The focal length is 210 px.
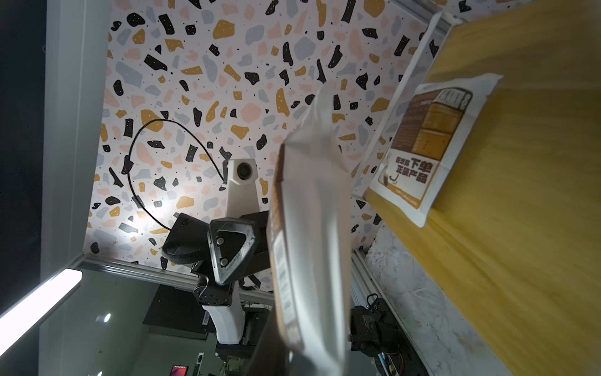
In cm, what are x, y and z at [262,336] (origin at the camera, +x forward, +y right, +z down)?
(6.9, -1.1, 4.6)

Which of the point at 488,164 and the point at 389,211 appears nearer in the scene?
the point at 488,164

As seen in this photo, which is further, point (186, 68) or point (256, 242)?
point (186, 68)

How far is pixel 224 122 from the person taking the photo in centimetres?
64.9

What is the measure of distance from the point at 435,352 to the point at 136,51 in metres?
1.007

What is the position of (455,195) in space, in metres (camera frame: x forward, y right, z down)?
(0.166, 0.125, 0.007)

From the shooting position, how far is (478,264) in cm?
13.7

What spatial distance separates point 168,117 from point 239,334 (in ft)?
1.901

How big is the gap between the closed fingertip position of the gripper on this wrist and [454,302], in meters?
0.121

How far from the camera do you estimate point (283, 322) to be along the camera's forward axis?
0.203ft

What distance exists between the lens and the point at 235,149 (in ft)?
2.226

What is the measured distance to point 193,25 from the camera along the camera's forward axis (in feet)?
1.842

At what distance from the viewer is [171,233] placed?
29.2 centimetres

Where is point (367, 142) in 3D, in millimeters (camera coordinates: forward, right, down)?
(712, 239, -138)

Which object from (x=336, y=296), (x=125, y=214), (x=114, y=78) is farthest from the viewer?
(x=125, y=214)

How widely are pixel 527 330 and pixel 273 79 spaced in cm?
65.8

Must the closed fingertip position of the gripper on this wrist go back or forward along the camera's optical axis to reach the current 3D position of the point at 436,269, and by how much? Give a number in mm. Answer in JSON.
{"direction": "forward", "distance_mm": 67}

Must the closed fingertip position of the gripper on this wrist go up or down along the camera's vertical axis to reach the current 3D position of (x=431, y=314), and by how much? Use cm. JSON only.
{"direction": "down", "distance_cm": 22.8}

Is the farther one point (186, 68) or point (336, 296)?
point (186, 68)

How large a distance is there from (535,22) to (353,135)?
55.5 cm

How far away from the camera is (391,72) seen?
0.647 meters

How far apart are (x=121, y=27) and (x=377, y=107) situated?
74.3 centimetres

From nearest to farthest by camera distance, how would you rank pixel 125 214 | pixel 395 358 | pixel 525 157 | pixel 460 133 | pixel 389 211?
pixel 525 157
pixel 460 133
pixel 389 211
pixel 395 358
pixel 125 214

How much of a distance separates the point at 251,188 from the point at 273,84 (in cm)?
46.3

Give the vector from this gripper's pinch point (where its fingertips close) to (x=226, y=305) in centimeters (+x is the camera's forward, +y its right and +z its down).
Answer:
(31.1, -13.6, 16.3)

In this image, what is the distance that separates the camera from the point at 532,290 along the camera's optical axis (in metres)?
0.111

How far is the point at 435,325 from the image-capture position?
475mm
